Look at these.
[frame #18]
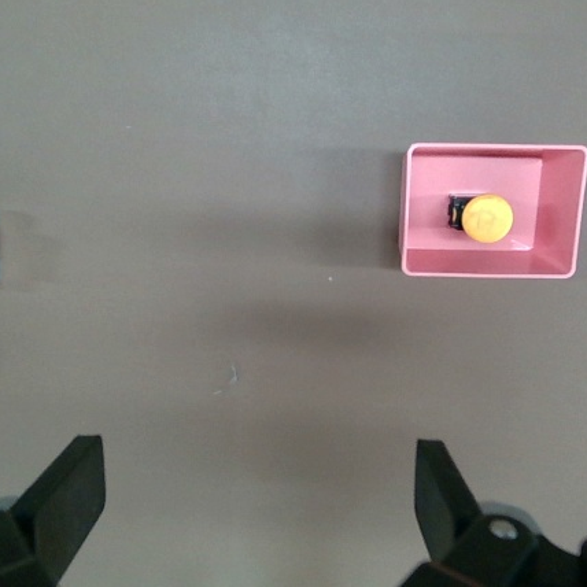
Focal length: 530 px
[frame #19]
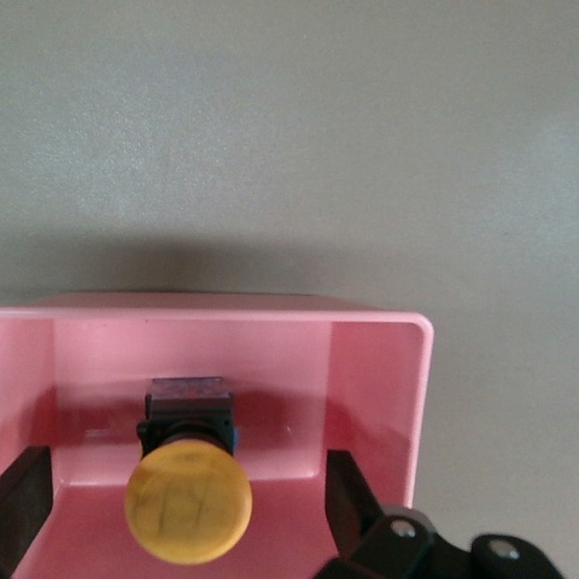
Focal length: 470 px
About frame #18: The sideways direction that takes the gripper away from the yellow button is left.
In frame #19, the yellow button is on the left.
